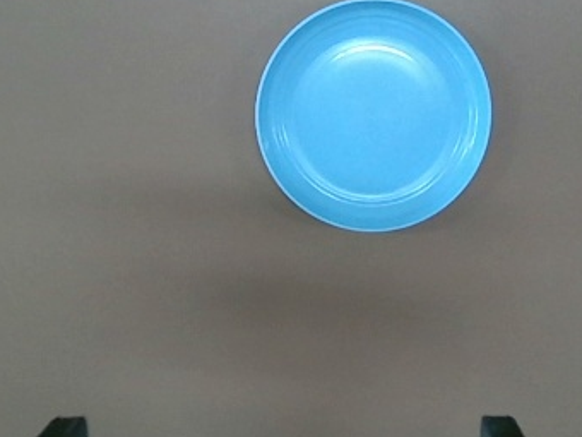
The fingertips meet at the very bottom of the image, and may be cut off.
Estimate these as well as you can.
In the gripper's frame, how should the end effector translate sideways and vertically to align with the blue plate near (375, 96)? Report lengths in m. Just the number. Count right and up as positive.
0.050, 0.098
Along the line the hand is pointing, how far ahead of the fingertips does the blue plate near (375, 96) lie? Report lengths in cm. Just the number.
41.6
